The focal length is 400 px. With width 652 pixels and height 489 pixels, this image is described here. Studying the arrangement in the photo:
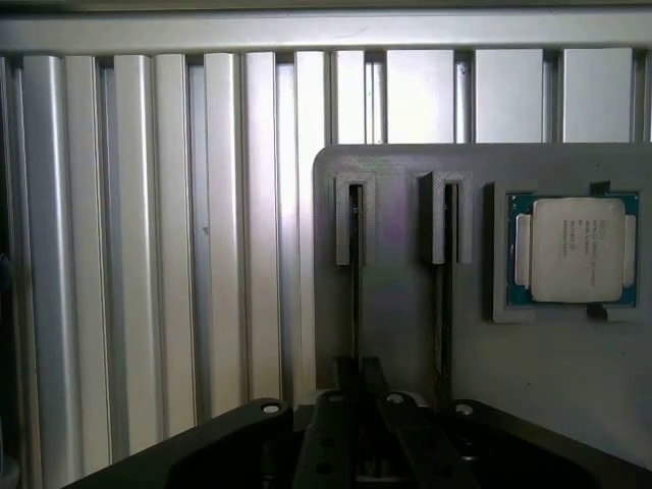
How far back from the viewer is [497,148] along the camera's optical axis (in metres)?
0.169

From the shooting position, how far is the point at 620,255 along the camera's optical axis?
0.157 metres

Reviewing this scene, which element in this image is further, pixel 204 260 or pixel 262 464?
pixel 204 260

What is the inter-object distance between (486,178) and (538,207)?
0.079 ft

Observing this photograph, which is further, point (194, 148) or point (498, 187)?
point (194, 148)

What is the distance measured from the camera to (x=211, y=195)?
0.181 metres

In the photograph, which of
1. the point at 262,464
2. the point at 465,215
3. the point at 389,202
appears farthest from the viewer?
the point at 389,202

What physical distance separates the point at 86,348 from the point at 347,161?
0.481 feet

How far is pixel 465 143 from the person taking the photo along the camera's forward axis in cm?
18.0

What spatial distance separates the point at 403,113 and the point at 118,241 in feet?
0.466

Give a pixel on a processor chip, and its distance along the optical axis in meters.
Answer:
(576, 250), 0.156 meters

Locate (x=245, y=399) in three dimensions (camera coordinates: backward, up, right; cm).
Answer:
(-18.4, -6.9, -3.7)

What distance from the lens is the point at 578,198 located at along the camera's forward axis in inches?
6.15

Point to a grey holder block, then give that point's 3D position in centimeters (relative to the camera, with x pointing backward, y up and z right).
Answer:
(397,307), at (-17.2, -2.5, 3.1)

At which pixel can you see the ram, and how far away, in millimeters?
(354, 256), 159 millimeters

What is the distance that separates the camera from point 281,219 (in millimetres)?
182

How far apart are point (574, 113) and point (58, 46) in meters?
0.232

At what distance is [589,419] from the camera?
174 mm

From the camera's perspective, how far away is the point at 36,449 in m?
0.184

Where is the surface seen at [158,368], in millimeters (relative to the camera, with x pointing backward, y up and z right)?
(-184, -55, -77)
